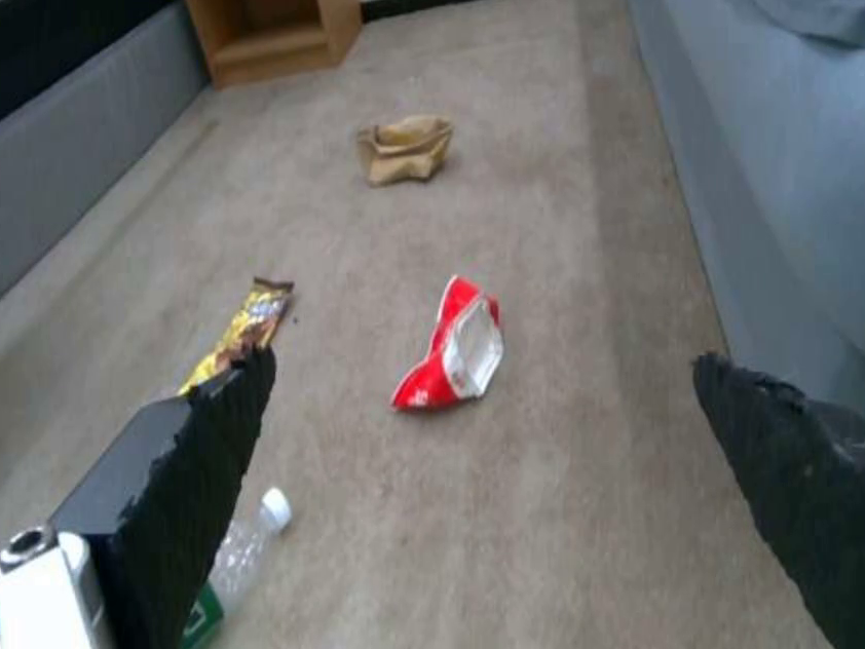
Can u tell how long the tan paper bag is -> Approximately 17 cm.
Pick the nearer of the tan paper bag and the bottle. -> The bottle.
